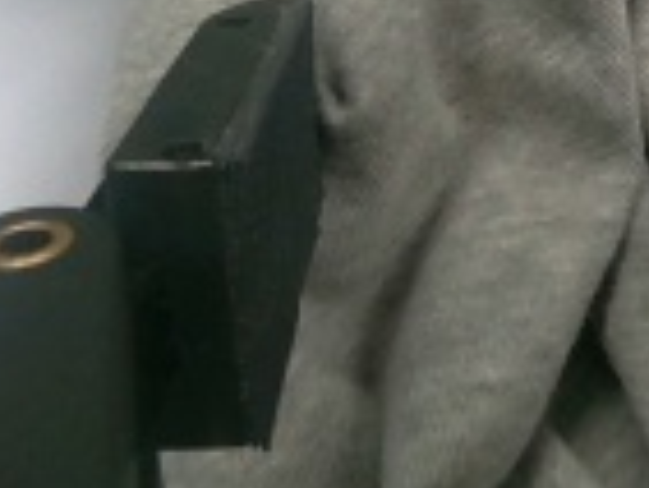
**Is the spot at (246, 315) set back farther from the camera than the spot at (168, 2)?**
no

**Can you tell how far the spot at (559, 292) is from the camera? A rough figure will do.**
10 cm

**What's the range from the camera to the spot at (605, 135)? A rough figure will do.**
11 cm

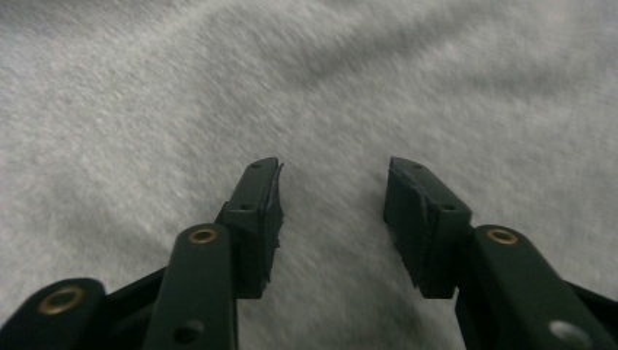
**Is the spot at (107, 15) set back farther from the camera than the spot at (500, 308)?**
yes

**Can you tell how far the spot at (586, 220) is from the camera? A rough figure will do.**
11 cm

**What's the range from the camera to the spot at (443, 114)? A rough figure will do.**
12 cm

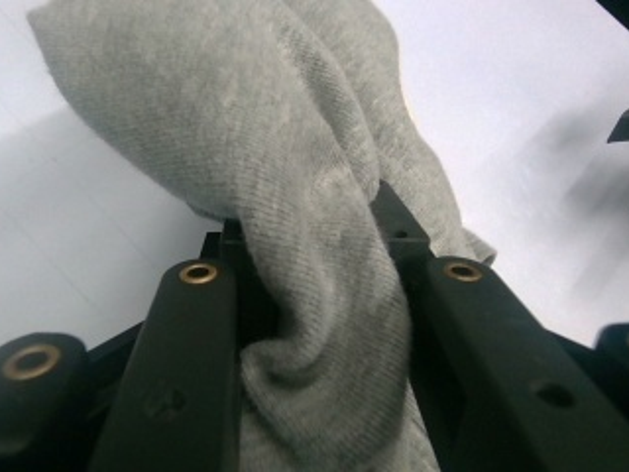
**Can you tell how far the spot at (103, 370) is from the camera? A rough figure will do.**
7 cm

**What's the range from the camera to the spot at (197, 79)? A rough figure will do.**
9 cm

